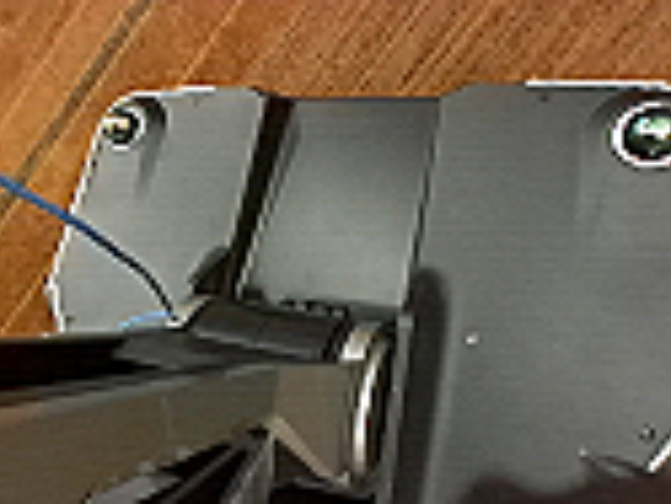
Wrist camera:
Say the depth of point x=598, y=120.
roughly 409 millimeters
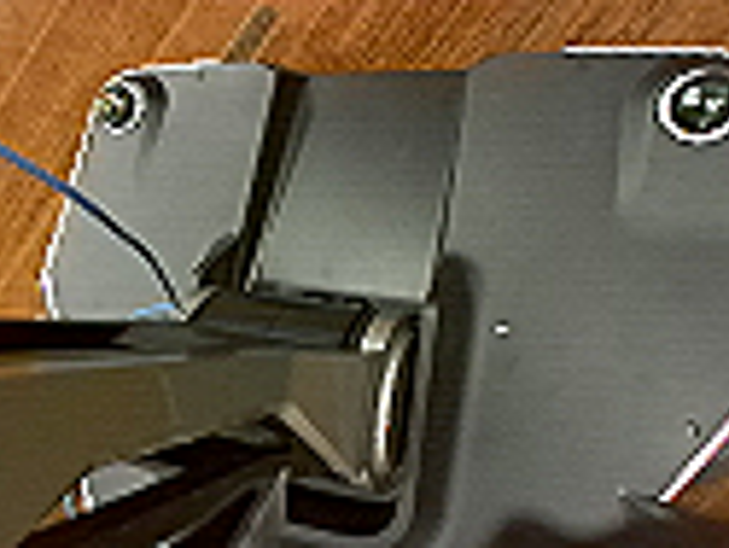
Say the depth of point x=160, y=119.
roughly 554 millimeters
